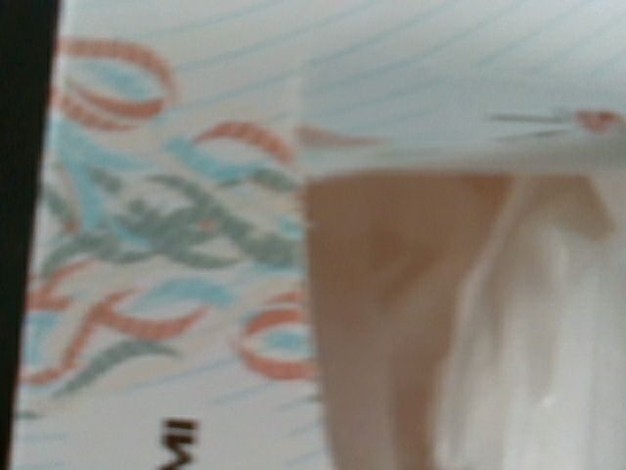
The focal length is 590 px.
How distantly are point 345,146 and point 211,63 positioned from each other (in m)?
0.017

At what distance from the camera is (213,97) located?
0.064 m

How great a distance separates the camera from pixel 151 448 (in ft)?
0.213

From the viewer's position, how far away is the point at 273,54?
0.208 feet

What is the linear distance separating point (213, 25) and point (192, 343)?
3.4cm

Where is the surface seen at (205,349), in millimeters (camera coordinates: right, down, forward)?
(-12, 12, 64)

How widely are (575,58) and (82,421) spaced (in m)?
0.066

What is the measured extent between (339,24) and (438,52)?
11mm

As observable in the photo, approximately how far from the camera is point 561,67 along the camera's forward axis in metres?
0.064

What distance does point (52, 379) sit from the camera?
0.065 m

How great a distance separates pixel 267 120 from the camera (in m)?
0.064

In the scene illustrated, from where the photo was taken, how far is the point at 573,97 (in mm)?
65

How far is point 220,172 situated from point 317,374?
24 millimetres

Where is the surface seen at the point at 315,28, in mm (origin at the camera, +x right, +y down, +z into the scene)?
(0, -22, 64)

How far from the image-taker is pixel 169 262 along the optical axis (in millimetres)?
64

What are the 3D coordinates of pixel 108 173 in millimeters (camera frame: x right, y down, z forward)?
(-22, -7, 64)

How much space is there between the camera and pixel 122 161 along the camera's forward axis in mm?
64

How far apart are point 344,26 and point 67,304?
42mm
